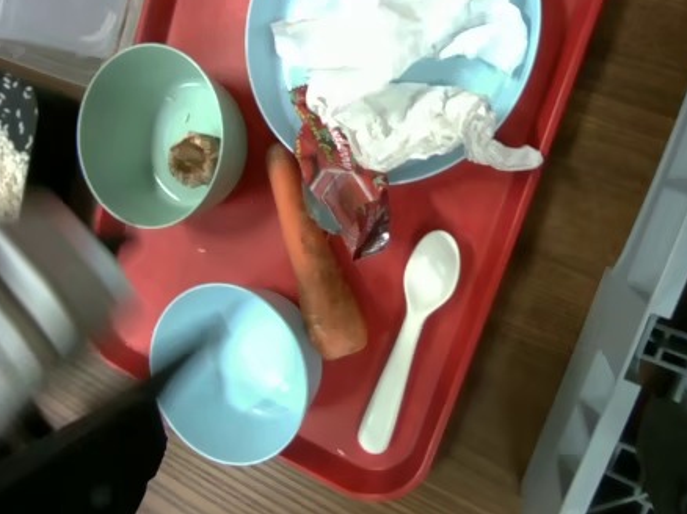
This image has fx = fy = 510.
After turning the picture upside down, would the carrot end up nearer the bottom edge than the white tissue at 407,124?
no

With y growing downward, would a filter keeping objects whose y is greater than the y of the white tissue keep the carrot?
yes

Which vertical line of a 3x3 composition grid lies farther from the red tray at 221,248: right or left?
right

